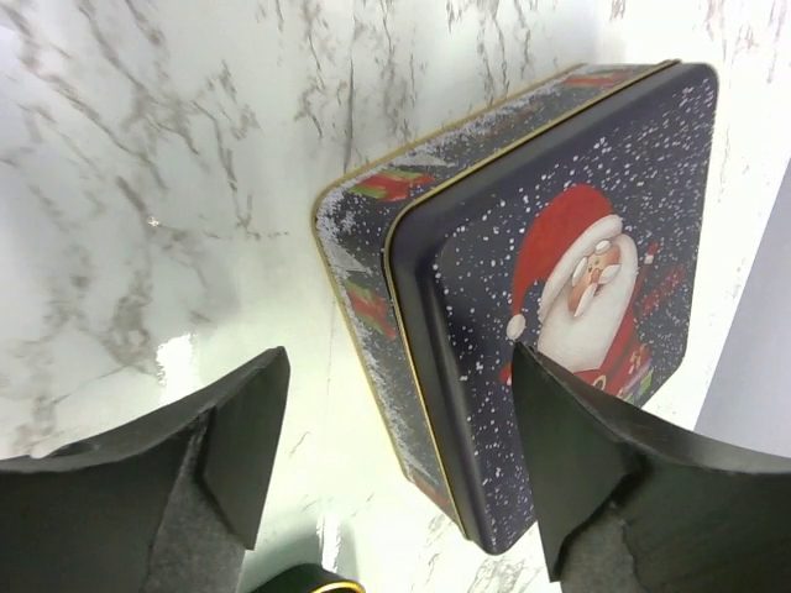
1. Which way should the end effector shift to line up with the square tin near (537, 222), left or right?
Right
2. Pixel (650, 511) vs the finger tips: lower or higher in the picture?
Lower
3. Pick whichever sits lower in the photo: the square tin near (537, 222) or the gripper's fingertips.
The gripper's fingertips
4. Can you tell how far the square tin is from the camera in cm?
About 15.0 centimeters
